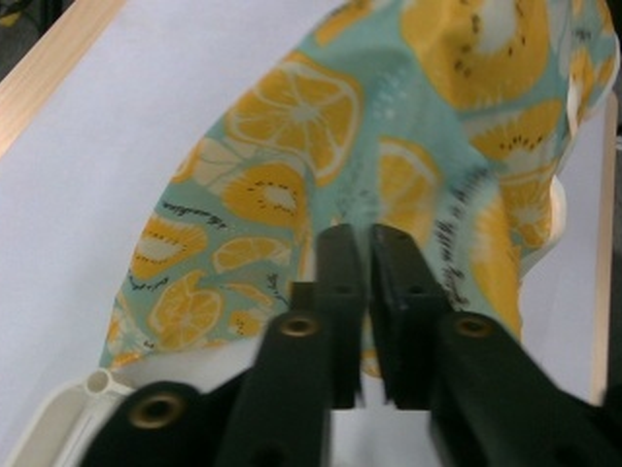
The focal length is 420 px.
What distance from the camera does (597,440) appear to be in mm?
48

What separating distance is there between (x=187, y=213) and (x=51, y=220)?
0.688ft

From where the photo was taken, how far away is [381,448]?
0.909 feet

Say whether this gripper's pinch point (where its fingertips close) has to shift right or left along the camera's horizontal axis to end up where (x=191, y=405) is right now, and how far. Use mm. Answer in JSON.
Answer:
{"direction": "left", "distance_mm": 29}

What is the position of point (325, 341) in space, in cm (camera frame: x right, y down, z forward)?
(0.2, 1.7, 6.8)

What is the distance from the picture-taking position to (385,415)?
11.22 inches

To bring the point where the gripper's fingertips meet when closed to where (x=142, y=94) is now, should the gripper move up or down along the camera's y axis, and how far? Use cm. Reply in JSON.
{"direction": "up", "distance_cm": 13.6}

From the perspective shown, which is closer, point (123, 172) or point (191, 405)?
point (191, 405)

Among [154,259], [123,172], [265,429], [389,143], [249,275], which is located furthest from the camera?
[123,172]

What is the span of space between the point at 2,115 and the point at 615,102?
0.595m

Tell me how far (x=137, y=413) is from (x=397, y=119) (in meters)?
0.089

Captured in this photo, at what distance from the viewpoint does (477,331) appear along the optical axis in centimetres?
7.0

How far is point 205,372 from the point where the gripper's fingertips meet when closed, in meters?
0.215

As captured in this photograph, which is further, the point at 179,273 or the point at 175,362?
the point at 175,362

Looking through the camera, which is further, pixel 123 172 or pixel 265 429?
pixel 123 172

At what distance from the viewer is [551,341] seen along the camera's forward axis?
1.023ft

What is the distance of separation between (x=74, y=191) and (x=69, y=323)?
0.110 m

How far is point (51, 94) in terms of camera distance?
15.47 inches

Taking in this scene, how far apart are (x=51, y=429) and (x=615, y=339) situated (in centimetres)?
48.5

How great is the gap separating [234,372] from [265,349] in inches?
9.51

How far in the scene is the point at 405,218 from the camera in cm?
12.1

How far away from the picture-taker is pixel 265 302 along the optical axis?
25.8 centimetres

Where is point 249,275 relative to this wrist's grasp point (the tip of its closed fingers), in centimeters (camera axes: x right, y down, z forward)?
(-4.6, 1.5, 12.0)

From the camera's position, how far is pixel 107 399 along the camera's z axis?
0.280m

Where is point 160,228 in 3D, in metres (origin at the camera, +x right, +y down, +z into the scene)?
(-0.069, -0.002, 0.194)

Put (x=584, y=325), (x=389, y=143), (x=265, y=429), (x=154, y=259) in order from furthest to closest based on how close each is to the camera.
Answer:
(x=584, y=325), (x=154, y=259), (x=389, y=143), (x=265, y=429)

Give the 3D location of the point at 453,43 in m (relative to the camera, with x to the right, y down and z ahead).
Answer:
(0.035, -0.046, 0.102)
